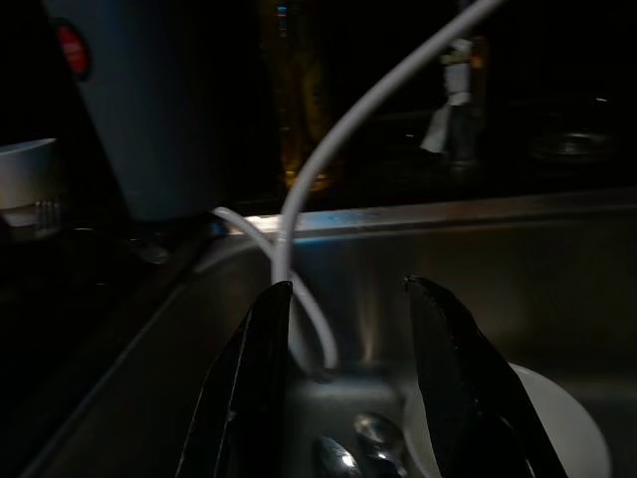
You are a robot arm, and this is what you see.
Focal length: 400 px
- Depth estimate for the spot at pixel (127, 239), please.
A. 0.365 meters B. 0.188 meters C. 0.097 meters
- A.
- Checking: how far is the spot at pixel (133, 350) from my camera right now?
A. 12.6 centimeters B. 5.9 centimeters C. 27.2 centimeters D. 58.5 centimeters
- C.
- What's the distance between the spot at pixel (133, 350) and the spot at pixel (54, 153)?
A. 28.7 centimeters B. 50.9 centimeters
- A.
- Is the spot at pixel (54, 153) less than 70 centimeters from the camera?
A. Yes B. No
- A.
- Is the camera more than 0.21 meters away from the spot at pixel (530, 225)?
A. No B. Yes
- B.
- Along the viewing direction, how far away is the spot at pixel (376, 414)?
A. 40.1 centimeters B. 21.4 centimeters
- A.
